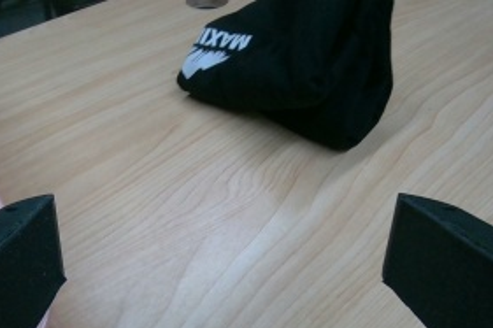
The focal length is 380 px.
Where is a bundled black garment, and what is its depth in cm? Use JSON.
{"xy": [290, 58], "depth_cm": 23.4}
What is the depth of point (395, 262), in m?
0.09
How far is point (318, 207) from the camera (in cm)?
24.0
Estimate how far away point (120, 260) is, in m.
0.22
